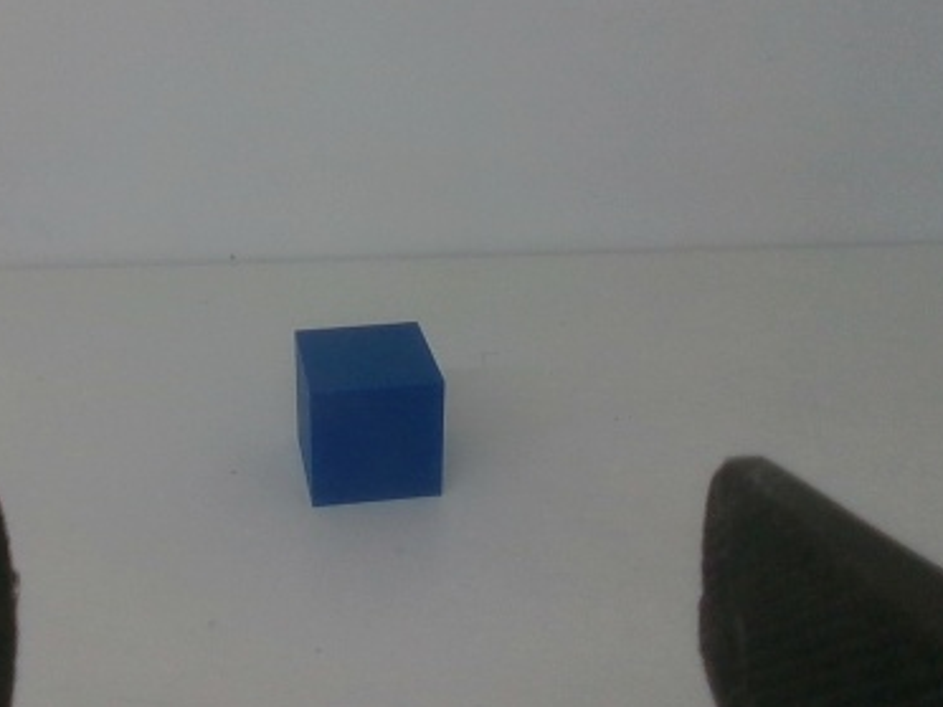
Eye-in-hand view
<question>After a 20 cm push forward along its pointing axis, is the end effector still shy of the blue cube? Reply YES or NO.</question>
<answer>YES.</answer>
